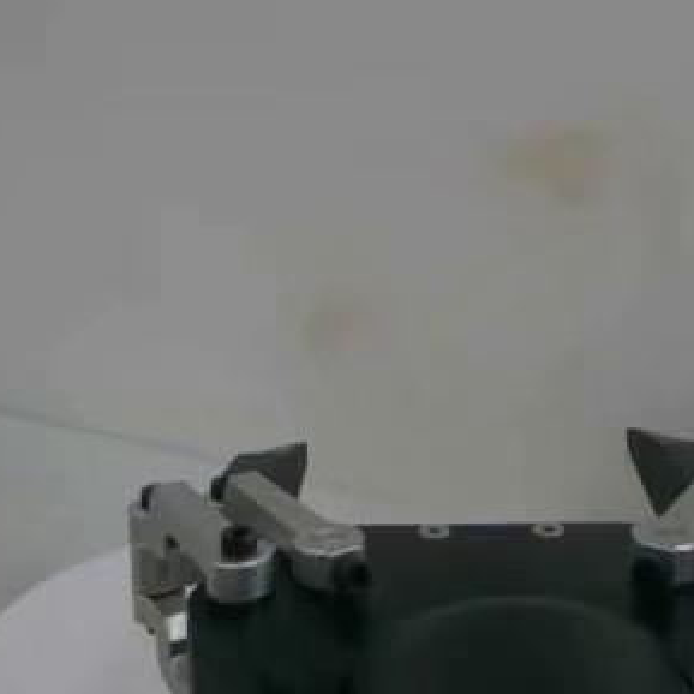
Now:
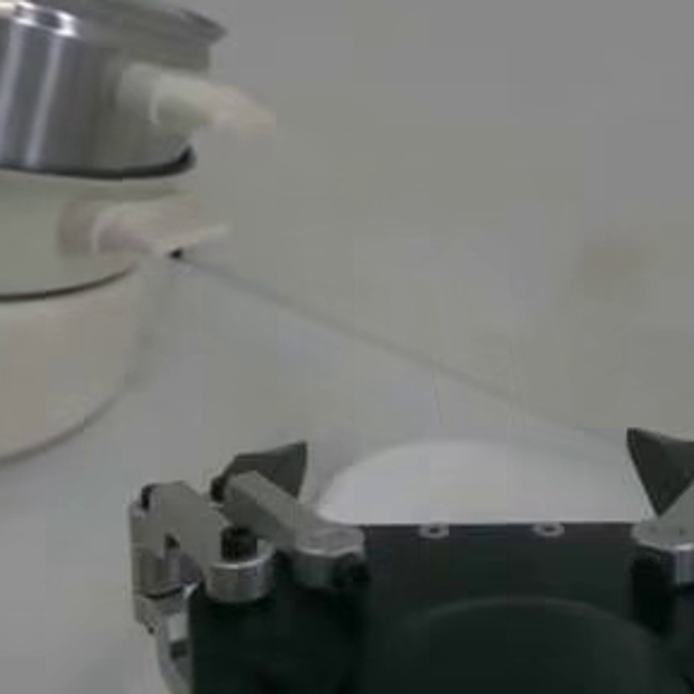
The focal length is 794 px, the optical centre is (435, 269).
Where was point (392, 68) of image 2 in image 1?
[85, 155]
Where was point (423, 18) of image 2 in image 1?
[110, 102]
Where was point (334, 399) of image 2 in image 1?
[44, 512]
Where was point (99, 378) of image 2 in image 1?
out of view
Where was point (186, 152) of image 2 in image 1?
out of view
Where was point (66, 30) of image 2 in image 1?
out of view
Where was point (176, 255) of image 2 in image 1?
out of view
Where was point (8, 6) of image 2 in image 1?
out of view
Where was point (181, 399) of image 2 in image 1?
out of view
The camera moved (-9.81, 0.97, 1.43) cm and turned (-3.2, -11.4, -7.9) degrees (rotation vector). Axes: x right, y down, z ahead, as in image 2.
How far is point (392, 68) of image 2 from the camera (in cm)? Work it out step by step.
Same point in image 1: (85, 155)
Lens distortion: small
Without the rotation = (85, 155) rotated by (3.2, 11.4, 7.9) degrees = (278, 84)
Disparity in x = 278 - 392 = -114 px
Pixels from centre = 278 - 435 = -157 px
Depth = (focal length * move right - pixels from centre * move ahead) / disparity = (794 * (-9.81) - (-157) * 1.43) / (-114) = (-7789.14 - (-224.51)) / (-114) = -7564.63 / (-114) = 66.4 cm
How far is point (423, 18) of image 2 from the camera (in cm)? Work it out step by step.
Same point in image 1: (110, 102)
Lens distortion: small
Without the rotation = (110, 102) rotated by (3.2, 11.4, 7.9) degrees = (306, 35)
Disparity in x = 306 - 423 = -117 px
Pixels from centre = 306 - 435 = -129 px
Depth = (focal length * move right - pixels from centre * move ahead) / disparity = (794 * (-9.81) - (-129) * 1.43) / (-117) = (-7789.14 - (-184.47)) / (-117) = -7604.67 / (-117) = 65.0 cm
